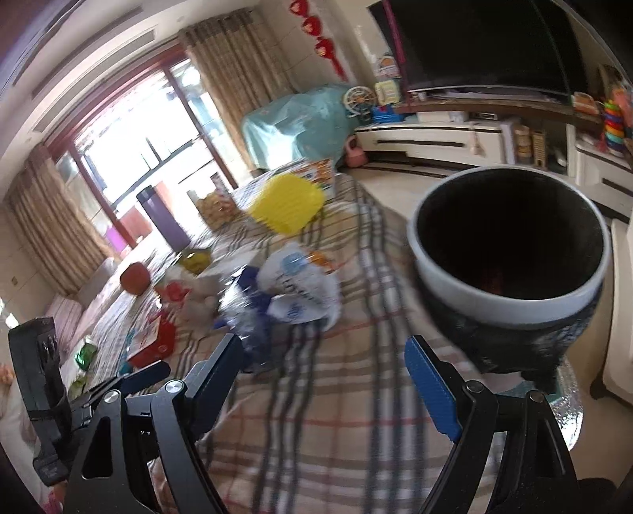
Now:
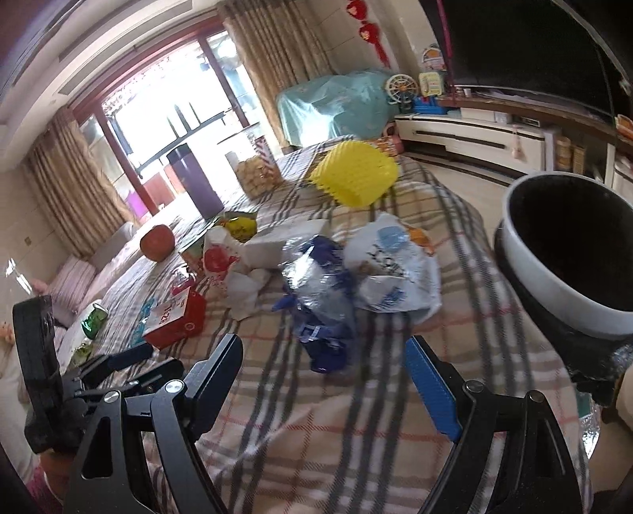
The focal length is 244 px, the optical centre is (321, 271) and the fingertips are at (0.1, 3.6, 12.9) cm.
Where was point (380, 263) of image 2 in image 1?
[281, 285]
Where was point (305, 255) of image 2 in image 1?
[234, 283]
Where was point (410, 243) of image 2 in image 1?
[308, 265]
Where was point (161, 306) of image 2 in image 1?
[140, 334]
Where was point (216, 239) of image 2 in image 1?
[174, 275]
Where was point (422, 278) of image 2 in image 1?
[319, 293]
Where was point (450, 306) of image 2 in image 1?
[349, 314]
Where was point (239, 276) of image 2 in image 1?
[194, 304]
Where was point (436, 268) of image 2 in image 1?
[335, 283]
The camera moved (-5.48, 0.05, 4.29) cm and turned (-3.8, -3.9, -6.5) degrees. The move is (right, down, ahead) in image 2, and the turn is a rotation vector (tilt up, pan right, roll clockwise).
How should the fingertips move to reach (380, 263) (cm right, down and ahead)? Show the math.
Match in image 1: (281, 285)
Lens distortion: small
Corrected for the turn = (281, 285) rotated by (3.8, 3.9, 6.5) degrees = (297, 265)
Disparity in x = 297 - 380 = -83 px
Pixels from centre = 297 - 321 = -24 px
Depth = (focal length × move right - pixels from centre × move ahead) / disparity = (244 × (-5.48) - (-24) × 4.29) / (-83) = (-1337.12 - (-102.96)) / (-83) = -1234.16 / (-83) = 14.9 cm
Right of the camera = (x - centre x) × depth / focal length = (380 - 321) × 14.9 / 244 = 3.6 cm
Down from the camera = (y - centre y) × depth / focal length = (263 - 271) × 14.9 / 244 = -0.5 cm
Offset = (right, down, depth) - fingertips = (3.6, -0.5, 14.9) - (0.1, 3.6, 12.9) = (3.5, -4.1, 2.0) cm
Between the fingers? no
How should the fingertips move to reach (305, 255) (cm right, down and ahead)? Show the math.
Match in image 1: (234, 283)
Lens distortion: too large to triangulate
Estimated depth ≈ 17.7 cm
Right of the camera = (x - centre x) × depth / focal length = (305 - 321) × 17.7 / 244 = -1.2 cm
Down from the camera = (y - centre y) × depth / focal length = (255 - 271) × 17.7 / 244 = -1.2 cm
Offset = (right, down, depth) - fingertips = (-1.2, -1.2, 17.7) - (0.1, 3.6, 12.9) = (-1.3, -4.8, 4.8) cm
Between the fingers? no
